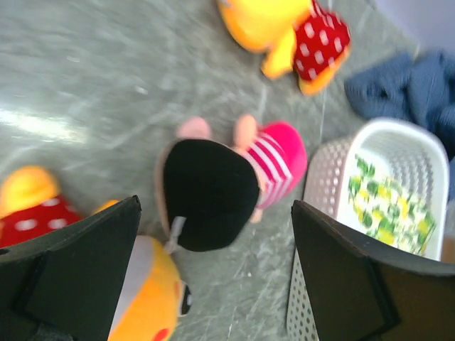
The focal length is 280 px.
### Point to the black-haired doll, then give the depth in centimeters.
column 213, row 185, 22 centimeters

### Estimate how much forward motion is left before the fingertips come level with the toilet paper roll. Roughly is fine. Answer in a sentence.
I can't see the toilet paper roll here.

